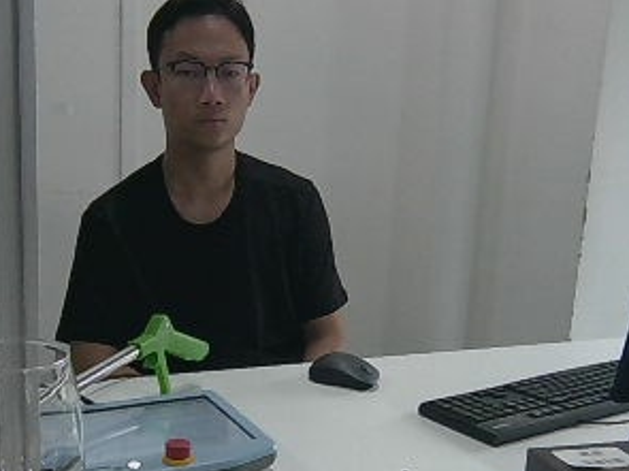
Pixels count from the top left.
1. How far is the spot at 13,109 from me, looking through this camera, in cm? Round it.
62 cm
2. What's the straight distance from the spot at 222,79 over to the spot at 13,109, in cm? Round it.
105 cm
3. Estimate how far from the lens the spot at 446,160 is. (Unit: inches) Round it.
108 in
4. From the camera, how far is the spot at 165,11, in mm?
1705 mm
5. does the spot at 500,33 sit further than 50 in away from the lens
yep
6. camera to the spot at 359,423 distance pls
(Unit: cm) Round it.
130 cm
